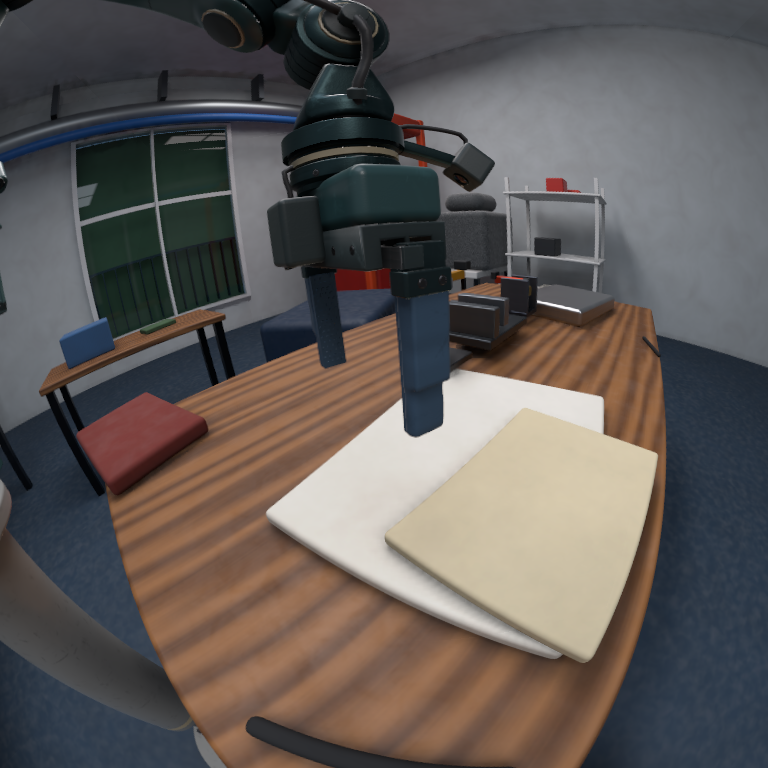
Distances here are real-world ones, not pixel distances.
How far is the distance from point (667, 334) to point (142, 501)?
177.68 inches

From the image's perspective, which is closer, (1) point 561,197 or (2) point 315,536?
(2) point 315,536

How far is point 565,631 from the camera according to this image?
0.561 feet

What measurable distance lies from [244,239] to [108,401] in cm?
288.4

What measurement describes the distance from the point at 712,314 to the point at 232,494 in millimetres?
4475

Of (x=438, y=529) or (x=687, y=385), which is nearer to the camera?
(x=438, y=529)

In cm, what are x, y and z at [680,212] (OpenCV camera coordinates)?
(323.7, -187.2, 219.4)

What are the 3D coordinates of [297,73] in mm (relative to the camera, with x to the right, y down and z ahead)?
(-52, -185, 129)

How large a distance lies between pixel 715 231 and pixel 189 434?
4534mm

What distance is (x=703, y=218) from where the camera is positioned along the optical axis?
2.02 meters

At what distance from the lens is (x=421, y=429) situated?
0.542ft

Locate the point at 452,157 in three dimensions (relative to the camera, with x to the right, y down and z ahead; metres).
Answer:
(0.043, -0.141, 0.169)

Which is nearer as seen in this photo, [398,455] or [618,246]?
[398,455]

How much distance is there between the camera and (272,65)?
2922mm

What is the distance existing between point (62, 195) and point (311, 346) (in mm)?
4255

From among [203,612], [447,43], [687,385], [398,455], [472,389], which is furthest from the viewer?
[447,43]

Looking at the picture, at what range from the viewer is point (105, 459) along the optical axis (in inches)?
16.28

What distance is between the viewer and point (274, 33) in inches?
4.05

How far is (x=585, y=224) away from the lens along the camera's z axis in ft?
10.07

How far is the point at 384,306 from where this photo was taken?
1956mm

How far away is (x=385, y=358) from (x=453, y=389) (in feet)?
0.85

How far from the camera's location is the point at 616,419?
46.6 centimetres

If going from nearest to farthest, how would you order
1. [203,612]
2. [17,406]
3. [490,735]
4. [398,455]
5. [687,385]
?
[490,735], [203,612], [398,455], [687,385], [17,406]
